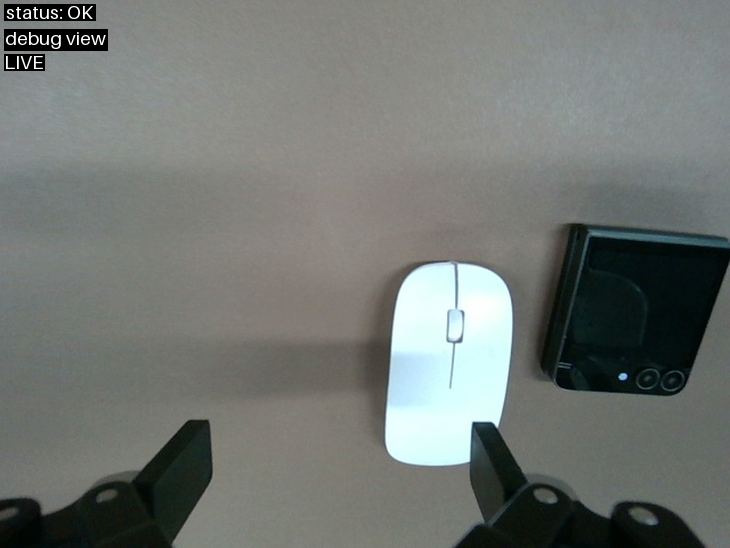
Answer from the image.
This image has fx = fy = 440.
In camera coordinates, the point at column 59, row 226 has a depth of 20.4 cm.
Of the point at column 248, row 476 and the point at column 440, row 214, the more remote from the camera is the point at column 248, row 476.
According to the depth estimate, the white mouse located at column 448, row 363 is 20.5 cm from the camera.
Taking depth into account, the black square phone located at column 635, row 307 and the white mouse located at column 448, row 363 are 9.4 cm apart.
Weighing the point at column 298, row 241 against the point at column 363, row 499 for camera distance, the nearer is the point at column 298, row 241.
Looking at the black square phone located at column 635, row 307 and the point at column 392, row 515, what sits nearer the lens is the black square phone located at column 635, row 307.
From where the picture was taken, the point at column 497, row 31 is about 18.8 cm away.
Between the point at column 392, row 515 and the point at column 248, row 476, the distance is 8.7 cm.
